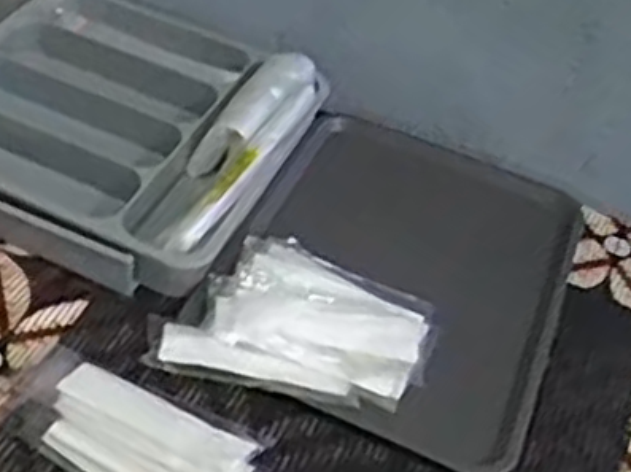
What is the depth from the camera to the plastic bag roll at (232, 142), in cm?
90.7
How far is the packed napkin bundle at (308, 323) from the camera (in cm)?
80.0
